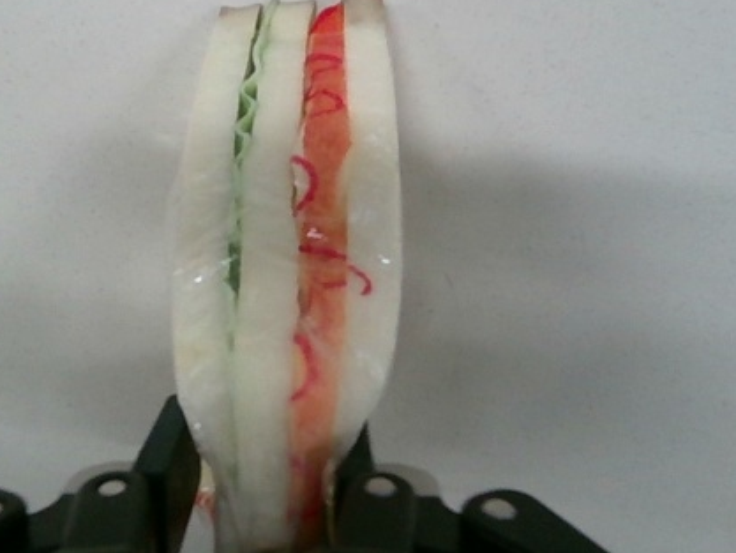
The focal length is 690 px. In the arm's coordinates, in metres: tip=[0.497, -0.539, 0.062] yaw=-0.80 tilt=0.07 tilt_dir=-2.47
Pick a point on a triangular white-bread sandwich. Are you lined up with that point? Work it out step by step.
Triangular white-bread sandwich: at (288, 184)
Going straight down, the gripper lands at: (268, 431)
Error right in the picture ~ 0.006 m
Error up in the picture ~ 0.061 m
Picture right, in the arm's axes = (cos(yaw), sin(yaw)) = (cos(-0.80), sin(-0.80)) = (0.697, -0.717)
Picture up, in the arm's axes = (-sin(yaw), cos(yaw)) = (0.717, 0.697)
Move = error right * picture right + error up * picture up = 0.006 * (0.697, -0.717) + 0.061 * (0.717, 0.697) = (0.048, 0.038) m
Target = tip + move = (0.497, -0.539) + (0.048, 0.038) = (0.545, -0.501) m
Distance to move = sqrt(0.048**2 + 0.038**2) = 0.061 m
Lined up (within 0.02 m)? 0.061 >= 0.02, so no
